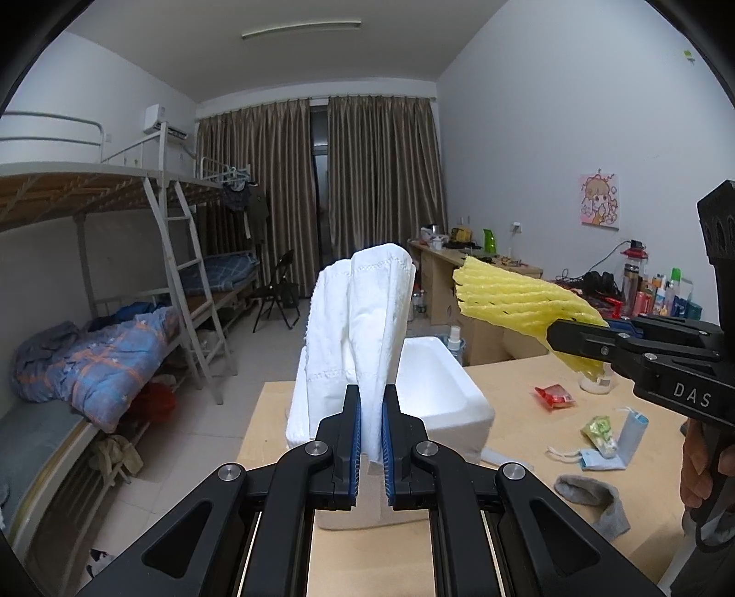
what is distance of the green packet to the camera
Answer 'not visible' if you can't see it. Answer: 0.302 m
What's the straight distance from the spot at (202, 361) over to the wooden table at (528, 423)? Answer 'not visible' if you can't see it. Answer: 1.665 m
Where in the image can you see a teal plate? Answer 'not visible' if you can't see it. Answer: not visible
